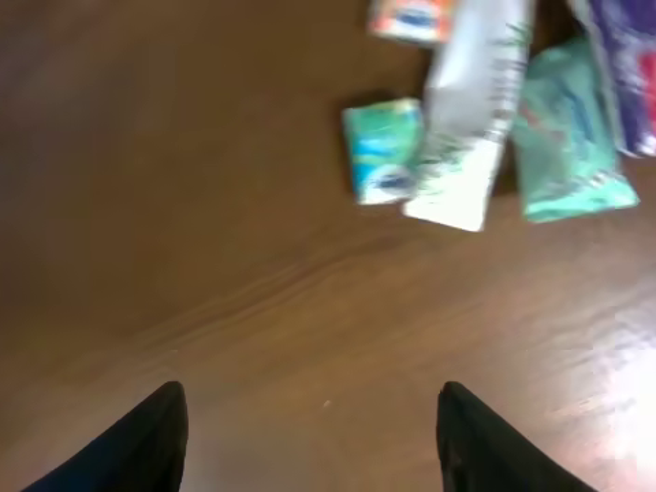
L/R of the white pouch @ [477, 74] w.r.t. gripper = Right
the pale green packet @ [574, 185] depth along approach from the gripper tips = 22.7 centimeters
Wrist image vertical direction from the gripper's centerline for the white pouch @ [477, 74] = Up
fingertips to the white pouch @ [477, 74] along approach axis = 27.1 centimeters
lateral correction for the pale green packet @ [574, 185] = Right
